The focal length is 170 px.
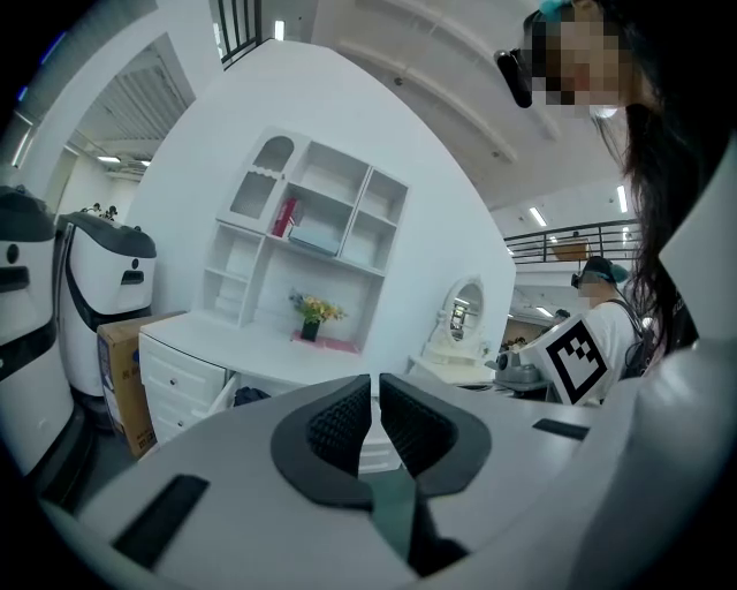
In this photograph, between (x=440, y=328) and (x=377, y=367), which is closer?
(x=377, y=367)

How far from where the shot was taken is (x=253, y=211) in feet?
2.457

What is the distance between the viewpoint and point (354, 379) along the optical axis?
0.317 feet

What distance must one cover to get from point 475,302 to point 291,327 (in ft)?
5.633

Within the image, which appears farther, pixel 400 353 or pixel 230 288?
pixel 400 353

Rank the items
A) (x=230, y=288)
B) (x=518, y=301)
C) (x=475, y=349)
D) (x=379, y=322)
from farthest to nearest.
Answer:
(x=518, y=301)
(x=475, y=349)
(x=379, y=322)
(x=230, y=288)

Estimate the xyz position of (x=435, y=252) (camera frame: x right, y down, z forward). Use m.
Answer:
(0.558, -0.342, 1.418)

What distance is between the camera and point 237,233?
2.694 ft

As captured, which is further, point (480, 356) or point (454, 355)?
point (480, 356)

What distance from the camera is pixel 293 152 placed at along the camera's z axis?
30.33 inches

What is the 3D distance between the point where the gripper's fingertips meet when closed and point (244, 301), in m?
0.916

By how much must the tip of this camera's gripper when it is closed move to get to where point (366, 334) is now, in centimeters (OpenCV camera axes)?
(-3.2, 19.9, 91.3)

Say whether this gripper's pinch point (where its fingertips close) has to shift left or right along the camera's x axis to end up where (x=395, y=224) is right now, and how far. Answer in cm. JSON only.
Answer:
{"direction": "right", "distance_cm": 14.8}

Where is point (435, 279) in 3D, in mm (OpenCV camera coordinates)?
(560, -115, 1438)

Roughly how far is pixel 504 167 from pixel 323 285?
578.3 cm

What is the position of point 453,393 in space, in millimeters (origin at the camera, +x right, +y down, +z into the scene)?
(41, 51, 75)

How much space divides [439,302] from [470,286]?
419mm

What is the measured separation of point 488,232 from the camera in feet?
5.622

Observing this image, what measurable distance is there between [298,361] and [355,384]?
2.387 feet

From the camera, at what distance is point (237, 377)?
1.593ft

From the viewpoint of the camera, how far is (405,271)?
131.6 cm

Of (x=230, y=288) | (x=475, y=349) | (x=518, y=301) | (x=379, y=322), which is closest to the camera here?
(x=230, y=288)

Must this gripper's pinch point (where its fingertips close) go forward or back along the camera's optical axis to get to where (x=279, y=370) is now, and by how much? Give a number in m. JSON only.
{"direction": "forward", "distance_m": 0.459}

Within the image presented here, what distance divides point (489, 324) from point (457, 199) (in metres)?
1.422

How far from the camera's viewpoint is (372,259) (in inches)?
48.28

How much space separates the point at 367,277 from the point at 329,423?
115.9 cm

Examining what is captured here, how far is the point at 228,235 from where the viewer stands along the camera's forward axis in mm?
818
